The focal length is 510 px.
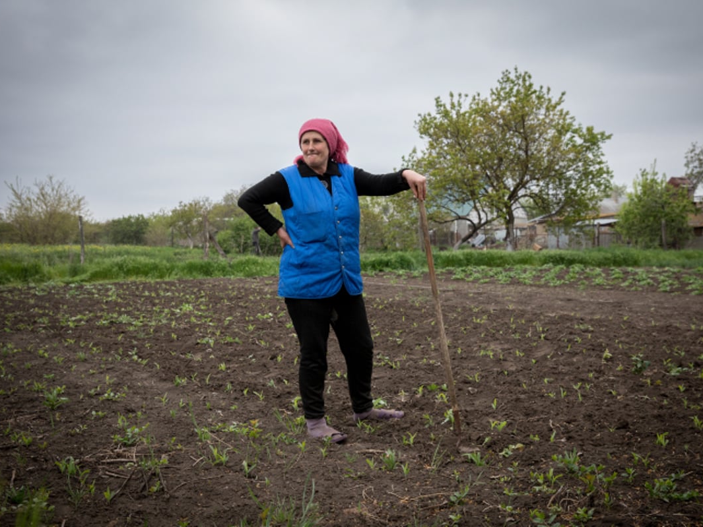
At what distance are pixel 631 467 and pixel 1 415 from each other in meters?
3.82

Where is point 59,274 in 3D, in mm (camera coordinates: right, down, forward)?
(-6970, 252, 12421)

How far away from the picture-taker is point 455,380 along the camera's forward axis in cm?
410

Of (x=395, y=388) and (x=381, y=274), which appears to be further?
(x=381, y=274)

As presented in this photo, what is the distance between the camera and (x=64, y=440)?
10.1 ft

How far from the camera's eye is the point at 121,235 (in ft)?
97.1

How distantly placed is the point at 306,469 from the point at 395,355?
2.37 metres

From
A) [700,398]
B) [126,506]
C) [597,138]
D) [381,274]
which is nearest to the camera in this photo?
[126,506]

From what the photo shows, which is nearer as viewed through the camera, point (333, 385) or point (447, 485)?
point (447, 485)

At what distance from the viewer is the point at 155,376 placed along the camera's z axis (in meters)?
4.50

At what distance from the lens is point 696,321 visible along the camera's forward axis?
19.5 ft

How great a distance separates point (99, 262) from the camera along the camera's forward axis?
1351 centimetres

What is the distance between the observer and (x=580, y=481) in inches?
98.5

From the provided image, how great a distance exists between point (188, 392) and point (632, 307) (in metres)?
6.18

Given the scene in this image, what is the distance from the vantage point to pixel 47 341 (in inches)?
226

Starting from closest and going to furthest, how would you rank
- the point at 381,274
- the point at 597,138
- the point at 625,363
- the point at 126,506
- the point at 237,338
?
the point at 126,506
the point at 625,363
the point at 237,338
the point at 381,274
the point at 597,138

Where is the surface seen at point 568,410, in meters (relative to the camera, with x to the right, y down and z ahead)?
(1.44, 0.98, 3.35)

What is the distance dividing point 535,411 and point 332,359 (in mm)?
2067

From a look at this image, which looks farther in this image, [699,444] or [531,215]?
[531,215]

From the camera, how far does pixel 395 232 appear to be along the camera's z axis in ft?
71.9

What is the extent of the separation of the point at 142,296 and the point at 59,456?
20.6ft

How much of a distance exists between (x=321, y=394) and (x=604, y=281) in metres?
9.26

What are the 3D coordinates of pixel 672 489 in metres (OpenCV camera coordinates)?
(1.48, 1.05, 2.32)
